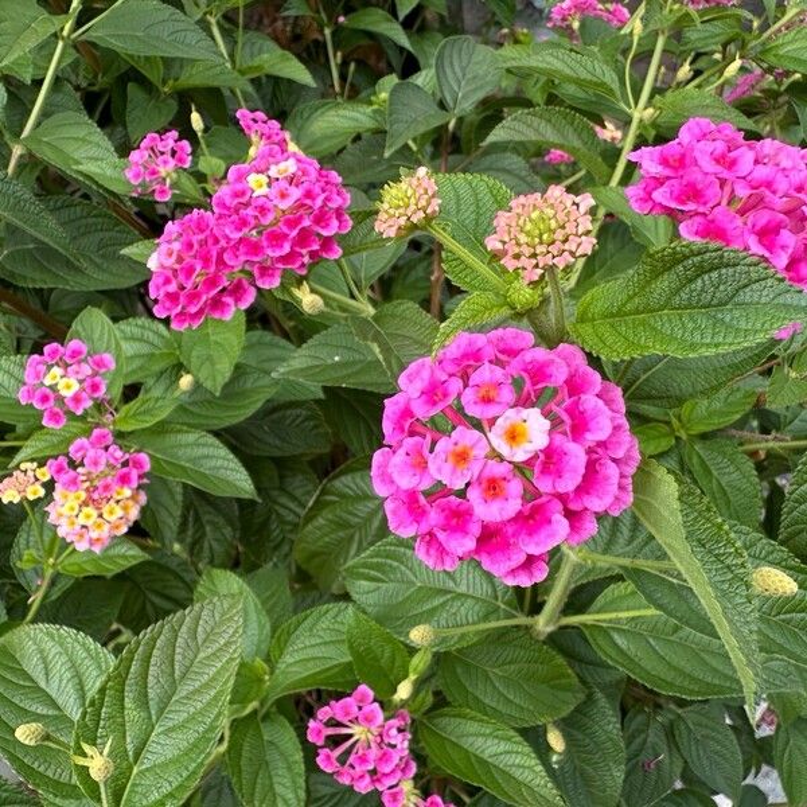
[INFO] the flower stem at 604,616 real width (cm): 0.2
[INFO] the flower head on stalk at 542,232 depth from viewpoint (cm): 23.4
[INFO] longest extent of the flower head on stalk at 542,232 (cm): 2.0
